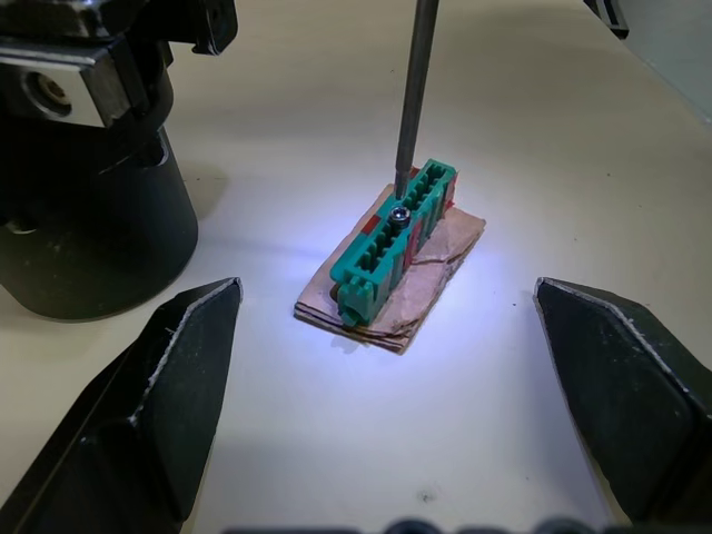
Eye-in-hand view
distance from camera to the small green block @ [395, 236] (centimeters): 9.8
farther from viewpoint the surface at [200, 231] vs the surface at [91, 284]: surface at [200, 231]
the surface at [515, 422] depth value (centimeters): 8.8
camera range to the surface at [105, 257] (centimeters): 8.9
the surface at [404, 214] camera range (centimeters): 9.7
3D distance between the surface at [515, 422] and the small green block @ [395, 236] (centimeters): 4.6
